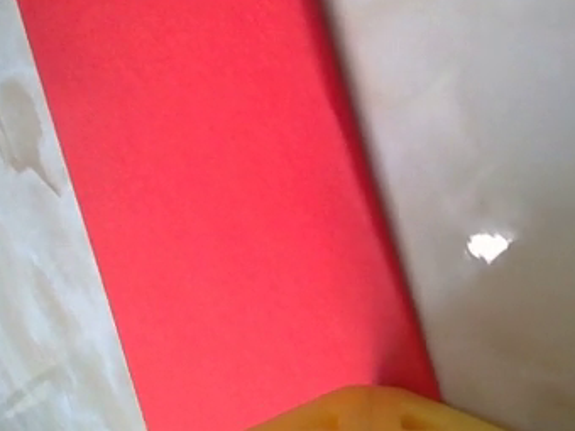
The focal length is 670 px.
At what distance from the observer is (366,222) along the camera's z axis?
0.081 m

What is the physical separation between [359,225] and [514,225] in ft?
0.071

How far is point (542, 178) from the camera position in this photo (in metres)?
0.062

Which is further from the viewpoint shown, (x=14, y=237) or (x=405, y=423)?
(x=14, y=237)

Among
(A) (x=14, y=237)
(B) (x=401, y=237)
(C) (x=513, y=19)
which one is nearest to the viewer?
(C) (x=513, y=19)

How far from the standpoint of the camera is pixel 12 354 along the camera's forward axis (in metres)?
0.259

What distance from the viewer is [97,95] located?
12.9cm

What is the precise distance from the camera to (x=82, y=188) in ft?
0.498

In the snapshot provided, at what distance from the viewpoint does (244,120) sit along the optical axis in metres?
0.094

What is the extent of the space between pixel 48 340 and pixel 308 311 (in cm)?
14.3

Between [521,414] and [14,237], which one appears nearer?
[521,414]

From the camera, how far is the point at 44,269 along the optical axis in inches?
7.68

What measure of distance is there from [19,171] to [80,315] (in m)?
0.041

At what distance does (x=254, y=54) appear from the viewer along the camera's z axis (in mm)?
87

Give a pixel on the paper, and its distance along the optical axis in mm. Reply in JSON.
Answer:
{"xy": [203, 130], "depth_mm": 103}

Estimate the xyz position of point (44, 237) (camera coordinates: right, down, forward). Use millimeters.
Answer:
(-63, 5, 185)

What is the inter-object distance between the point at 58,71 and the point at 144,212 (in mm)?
36

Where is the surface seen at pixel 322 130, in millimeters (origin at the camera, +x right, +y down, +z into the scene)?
(4, -10, 81)
